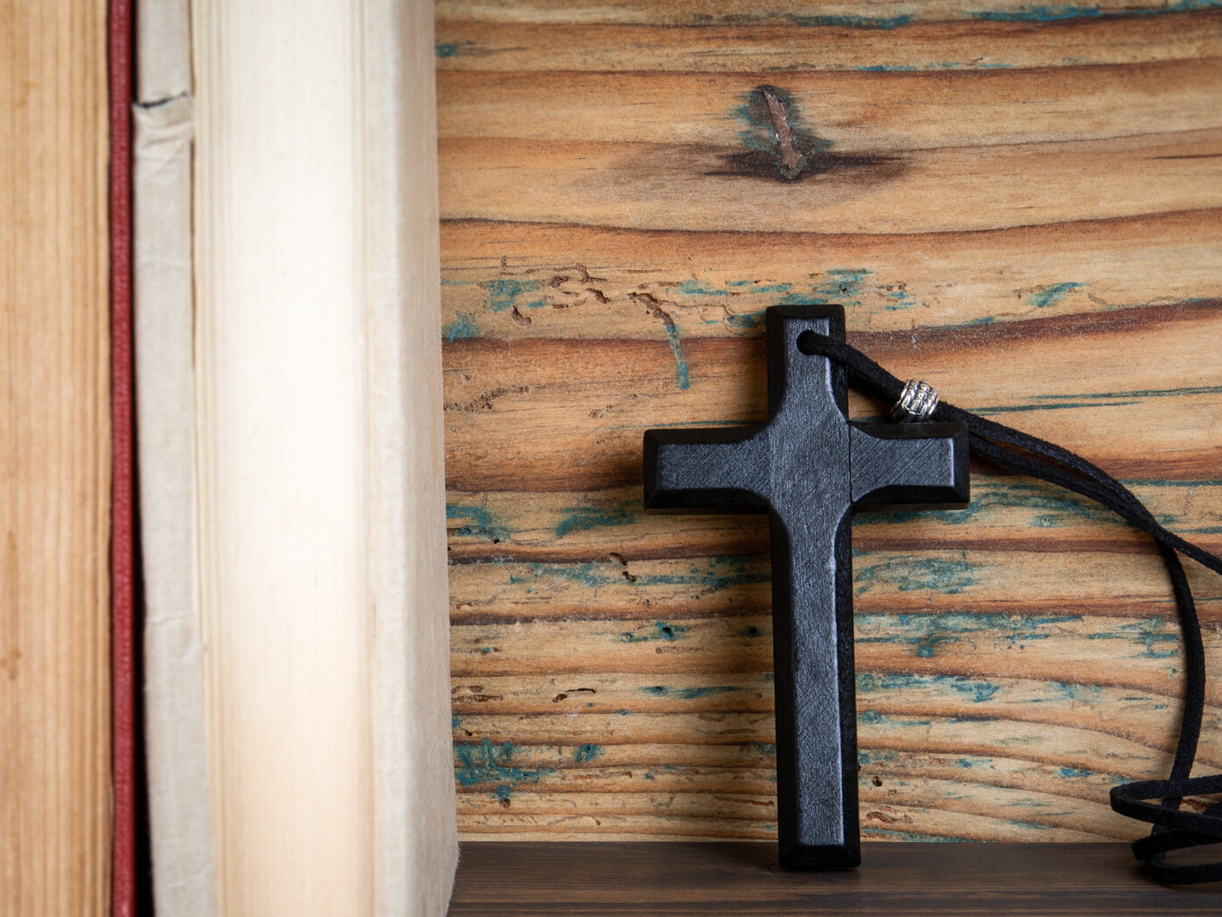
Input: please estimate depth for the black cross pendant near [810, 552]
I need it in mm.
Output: 234 mm
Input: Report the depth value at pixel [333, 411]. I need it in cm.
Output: 18.8 cm
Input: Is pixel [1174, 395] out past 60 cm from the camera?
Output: no
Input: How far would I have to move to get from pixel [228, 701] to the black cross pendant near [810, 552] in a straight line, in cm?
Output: 8.8 cm
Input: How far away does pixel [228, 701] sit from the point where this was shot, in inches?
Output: 7.4 in
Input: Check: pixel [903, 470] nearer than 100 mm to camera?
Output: no
